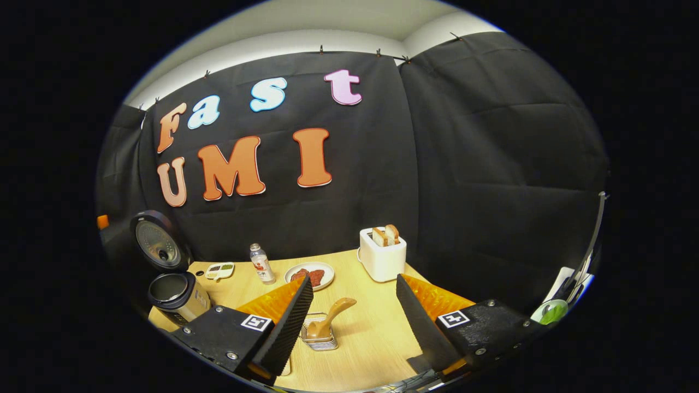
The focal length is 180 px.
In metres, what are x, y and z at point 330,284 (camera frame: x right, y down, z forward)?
(-0.075, 0.349, 0.563)

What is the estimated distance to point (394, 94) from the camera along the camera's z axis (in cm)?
79.6

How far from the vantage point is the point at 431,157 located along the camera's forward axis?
0.803 m

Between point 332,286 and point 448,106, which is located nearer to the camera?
point 332,286

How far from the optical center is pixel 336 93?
0.728 meters

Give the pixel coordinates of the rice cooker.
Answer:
(173,295)

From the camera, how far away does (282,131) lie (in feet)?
2.333

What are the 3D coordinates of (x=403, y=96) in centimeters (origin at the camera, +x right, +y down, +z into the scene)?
(30.0, -67.9, 81.1)

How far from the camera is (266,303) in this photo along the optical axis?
8.8 centimetres

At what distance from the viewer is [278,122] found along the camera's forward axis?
69.6 centimetres

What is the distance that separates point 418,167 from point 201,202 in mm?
1195

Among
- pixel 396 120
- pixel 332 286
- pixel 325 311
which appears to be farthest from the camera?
pixel 396 120

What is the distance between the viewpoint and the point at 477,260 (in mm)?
600

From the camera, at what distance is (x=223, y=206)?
0.701m

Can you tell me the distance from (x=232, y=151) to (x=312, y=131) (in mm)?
402

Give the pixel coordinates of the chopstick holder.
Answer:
[319, 333]

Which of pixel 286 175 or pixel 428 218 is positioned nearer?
pixel 286 175

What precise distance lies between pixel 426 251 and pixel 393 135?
748mm

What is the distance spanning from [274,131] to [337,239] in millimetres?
679
